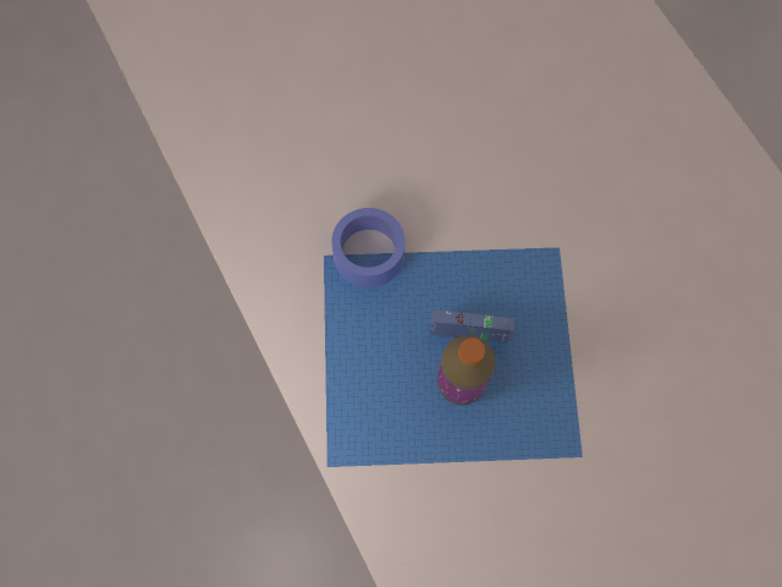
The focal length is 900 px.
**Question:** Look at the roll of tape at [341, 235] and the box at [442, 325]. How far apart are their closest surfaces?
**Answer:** 8.2 cm

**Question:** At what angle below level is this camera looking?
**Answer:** 71°

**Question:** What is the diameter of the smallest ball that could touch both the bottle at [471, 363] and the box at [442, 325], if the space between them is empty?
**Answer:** 2.7 cm

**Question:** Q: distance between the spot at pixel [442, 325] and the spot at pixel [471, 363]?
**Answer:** 13.0 cm

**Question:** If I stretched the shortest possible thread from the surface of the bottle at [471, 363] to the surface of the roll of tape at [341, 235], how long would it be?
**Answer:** 13.8 cm

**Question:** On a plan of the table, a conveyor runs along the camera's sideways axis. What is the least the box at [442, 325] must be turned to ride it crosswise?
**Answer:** 85°

